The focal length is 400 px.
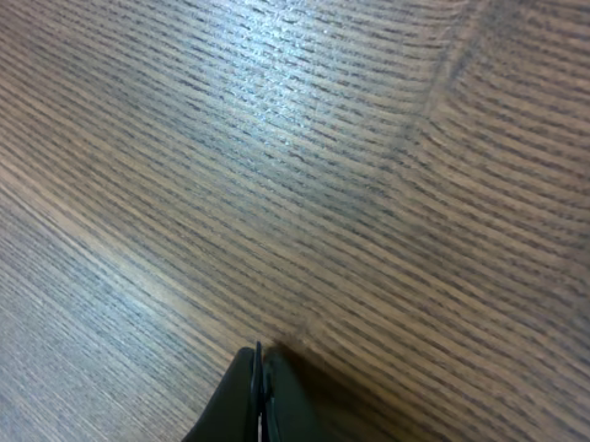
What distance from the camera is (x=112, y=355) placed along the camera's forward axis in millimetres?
116

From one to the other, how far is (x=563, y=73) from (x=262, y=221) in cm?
6.3

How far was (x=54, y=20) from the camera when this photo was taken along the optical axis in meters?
0.109

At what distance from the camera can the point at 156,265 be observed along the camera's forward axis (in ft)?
0.347

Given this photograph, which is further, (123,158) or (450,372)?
(123,158)

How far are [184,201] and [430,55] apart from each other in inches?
2.53

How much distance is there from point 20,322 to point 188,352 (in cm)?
7.0

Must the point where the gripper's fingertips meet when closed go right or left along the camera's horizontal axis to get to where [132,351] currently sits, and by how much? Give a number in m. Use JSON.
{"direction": "left", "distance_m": 0.039}

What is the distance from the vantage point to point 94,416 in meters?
0.122

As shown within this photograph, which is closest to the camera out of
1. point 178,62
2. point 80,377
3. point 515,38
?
point 515,38

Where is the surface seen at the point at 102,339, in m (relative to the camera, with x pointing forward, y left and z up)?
(0.116, 0.059, -0.036)

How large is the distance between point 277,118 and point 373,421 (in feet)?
0.233

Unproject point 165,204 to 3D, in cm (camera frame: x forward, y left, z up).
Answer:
(10.3, 3.4, 0.4)

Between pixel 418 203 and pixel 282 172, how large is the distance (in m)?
0.030

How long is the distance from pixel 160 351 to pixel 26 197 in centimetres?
6.7

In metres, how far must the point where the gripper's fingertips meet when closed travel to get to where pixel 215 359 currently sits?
0.015

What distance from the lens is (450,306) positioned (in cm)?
8.2

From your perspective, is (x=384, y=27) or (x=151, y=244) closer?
(x=384, y=27)

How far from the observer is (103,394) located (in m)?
0.119

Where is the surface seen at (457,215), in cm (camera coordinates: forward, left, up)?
(7.9, -3.1, 0.1)

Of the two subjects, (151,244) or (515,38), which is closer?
(515,38)

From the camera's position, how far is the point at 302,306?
0.093m

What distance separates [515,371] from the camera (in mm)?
79

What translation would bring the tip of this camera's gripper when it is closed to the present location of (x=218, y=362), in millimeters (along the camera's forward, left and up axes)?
(8, 12, -2)

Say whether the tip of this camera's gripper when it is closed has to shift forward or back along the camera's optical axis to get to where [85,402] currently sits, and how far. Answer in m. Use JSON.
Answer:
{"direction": "forward", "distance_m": 0.028}

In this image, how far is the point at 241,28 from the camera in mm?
90

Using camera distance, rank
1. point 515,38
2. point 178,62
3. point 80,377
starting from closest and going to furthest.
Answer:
point 515,38
point 178,62
point 80,377
